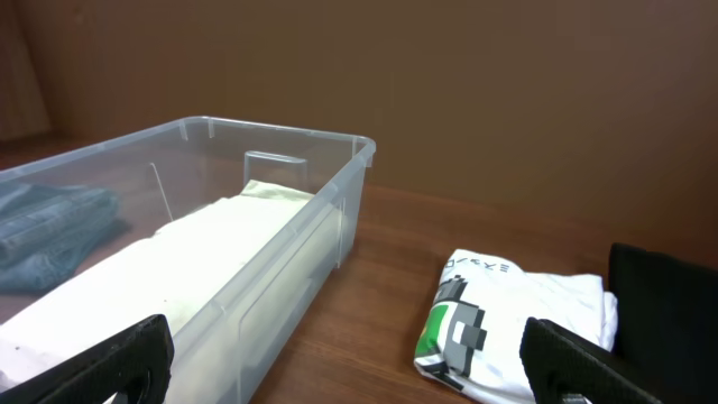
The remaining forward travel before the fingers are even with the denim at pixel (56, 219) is 23.2 centimeters.
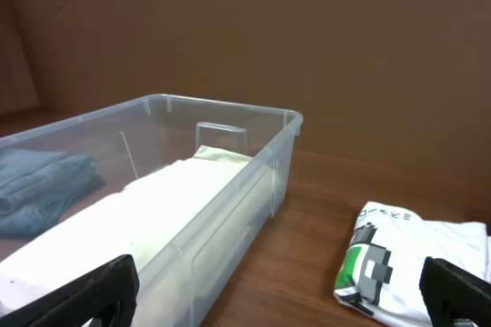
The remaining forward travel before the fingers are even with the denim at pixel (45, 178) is 24.0 centimeters.
